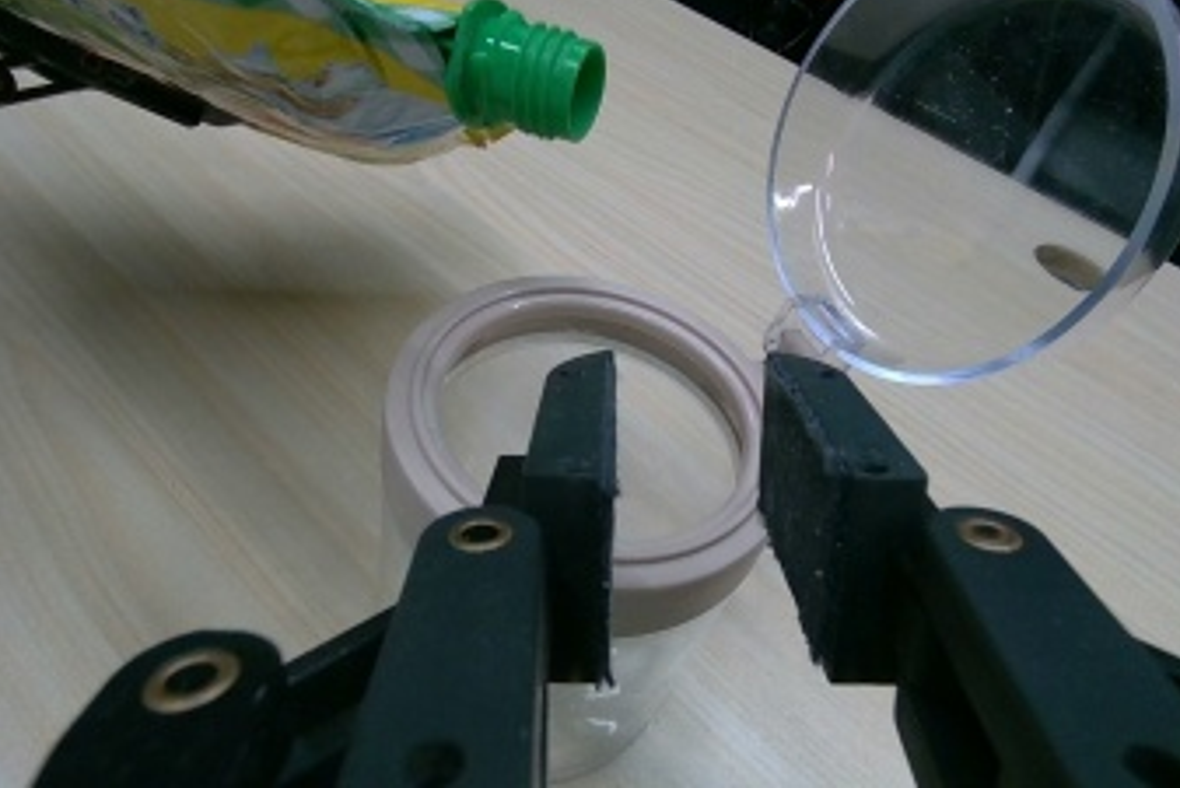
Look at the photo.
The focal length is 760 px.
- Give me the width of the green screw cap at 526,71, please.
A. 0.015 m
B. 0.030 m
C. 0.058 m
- A
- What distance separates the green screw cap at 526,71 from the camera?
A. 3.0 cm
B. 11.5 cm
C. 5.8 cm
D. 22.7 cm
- B
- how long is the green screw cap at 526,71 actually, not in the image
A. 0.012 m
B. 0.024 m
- B
